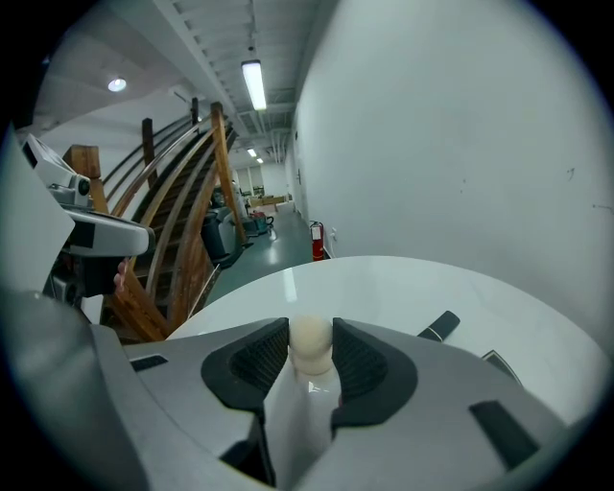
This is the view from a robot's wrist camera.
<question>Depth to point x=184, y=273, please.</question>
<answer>99.2 cm</answer>
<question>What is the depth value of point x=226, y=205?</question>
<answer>214.8 cm</answer>
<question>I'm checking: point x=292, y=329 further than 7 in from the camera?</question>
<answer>No</answer>
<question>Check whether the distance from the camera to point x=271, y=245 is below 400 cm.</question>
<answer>Yes</answer>
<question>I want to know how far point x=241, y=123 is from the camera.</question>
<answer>242.6 cm</answer>
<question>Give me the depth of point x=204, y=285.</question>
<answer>126.4 cm</answer>
